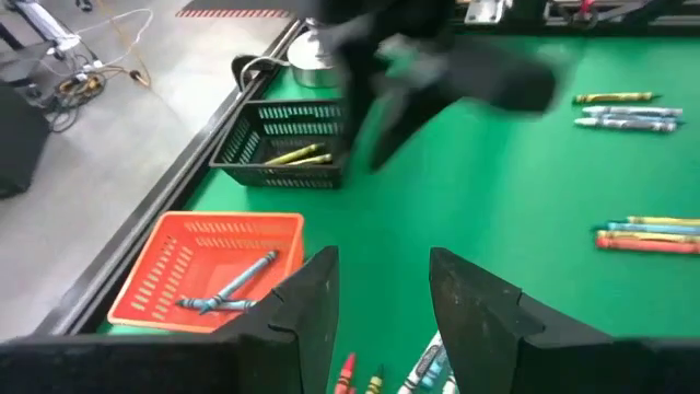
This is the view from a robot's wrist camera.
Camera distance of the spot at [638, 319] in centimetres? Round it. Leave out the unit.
28
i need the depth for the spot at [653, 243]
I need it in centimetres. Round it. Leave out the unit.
31
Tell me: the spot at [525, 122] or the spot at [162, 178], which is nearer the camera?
spot at [525, 122]
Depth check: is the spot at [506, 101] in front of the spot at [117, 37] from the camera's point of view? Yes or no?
yes
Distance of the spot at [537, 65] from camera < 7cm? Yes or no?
no
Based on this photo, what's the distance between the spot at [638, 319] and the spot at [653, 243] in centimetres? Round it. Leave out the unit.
7
